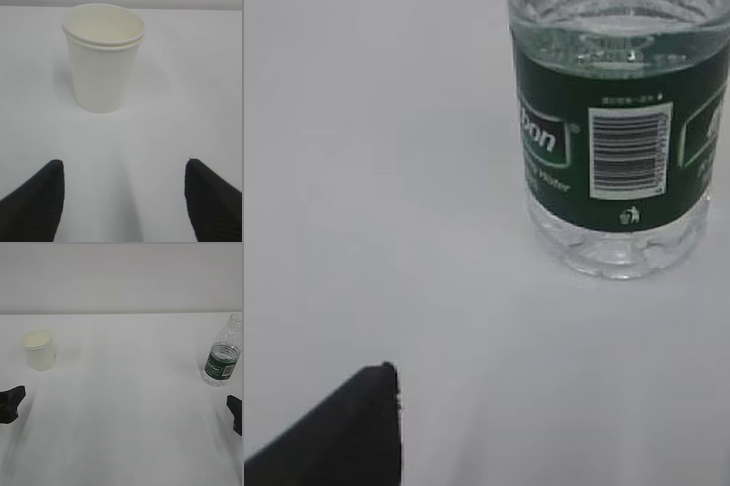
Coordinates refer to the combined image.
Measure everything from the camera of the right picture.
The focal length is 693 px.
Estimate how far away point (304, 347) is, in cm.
20.8
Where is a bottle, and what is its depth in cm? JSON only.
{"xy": [621, 98], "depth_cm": 17.0}
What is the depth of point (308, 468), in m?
0.083
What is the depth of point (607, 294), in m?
0.220
